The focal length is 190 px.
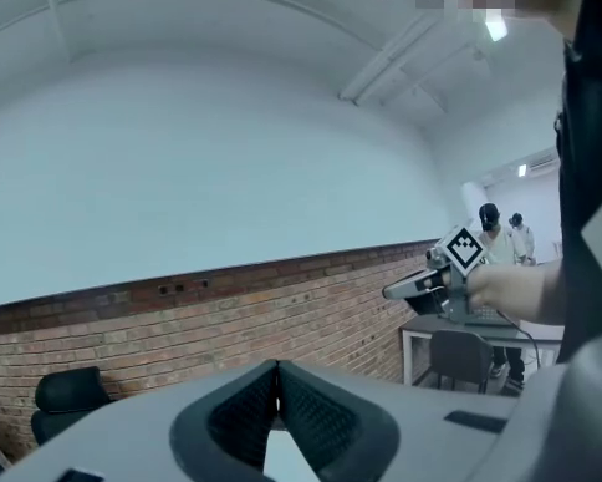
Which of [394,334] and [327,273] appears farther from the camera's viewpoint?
[394,334]

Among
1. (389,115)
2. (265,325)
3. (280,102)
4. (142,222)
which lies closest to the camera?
(142,222)

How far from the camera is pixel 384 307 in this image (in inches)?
54.57

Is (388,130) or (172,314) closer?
(172,314)

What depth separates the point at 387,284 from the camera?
145.4 centimetres

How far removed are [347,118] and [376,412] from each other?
6.017 feet

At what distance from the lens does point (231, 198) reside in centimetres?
81.1

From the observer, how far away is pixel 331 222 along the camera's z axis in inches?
42.58

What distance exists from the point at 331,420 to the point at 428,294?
13.27 inches

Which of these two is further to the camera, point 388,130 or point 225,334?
point 388,130

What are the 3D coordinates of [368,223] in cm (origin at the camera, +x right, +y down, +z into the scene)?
(45.2, -12.1, 125.7)

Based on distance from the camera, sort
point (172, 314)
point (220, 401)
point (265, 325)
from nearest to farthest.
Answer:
point (220, 401) → point (172, 314) → point (265, 325)

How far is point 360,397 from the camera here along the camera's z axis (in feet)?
0.20

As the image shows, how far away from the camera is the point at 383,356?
128.5cm

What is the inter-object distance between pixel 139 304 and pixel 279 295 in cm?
69.3

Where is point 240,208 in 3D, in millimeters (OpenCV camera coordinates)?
(-268, -152, 821)

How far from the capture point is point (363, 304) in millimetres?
1269

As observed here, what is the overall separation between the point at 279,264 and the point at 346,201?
22.91 inches

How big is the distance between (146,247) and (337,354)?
3.960ft

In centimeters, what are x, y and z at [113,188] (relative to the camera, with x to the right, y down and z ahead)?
(-75.5, -25.5, 55.2)

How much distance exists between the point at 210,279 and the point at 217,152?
62.0 centimetres

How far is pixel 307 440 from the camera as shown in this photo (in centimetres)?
6.3

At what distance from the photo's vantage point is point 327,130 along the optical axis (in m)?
1.29
